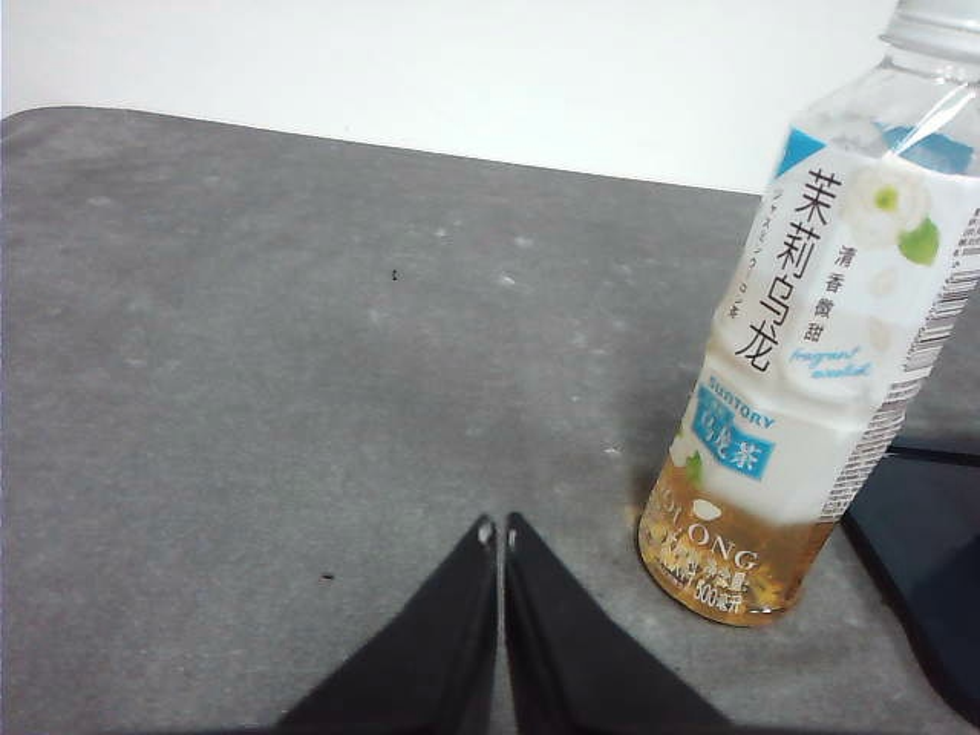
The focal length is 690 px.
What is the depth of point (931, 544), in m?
0.303
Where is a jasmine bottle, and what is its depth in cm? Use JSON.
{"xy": [812, 339], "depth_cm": 19.1}
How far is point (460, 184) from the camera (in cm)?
63.3
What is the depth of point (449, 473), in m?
0.308
